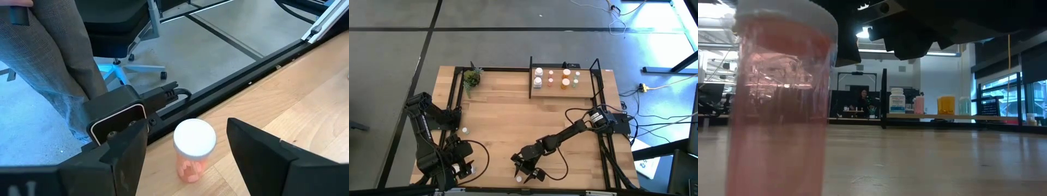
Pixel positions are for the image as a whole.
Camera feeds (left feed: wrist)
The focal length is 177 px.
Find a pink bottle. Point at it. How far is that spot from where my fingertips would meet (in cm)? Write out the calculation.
Where the fingertips would meet: at (190, 126), depth ≈ 10.9 cm
Pink bottle: at (194, 149), depth ≈ 10.6 cm
Ahead = object depth − fingertip depth = 10.6 − 10.9 = -0.3 cm
Right of the fingertips ≈ 0.2 cm
Down from the fingertips ≈ 1.4 cm
Total distance = √(ahead² + right² + down²) = √((-0.3)² + 0.2² + 1.4²) = 1.4 cm
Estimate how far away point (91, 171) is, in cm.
4.6
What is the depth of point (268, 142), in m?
0.073
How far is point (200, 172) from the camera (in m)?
0.146
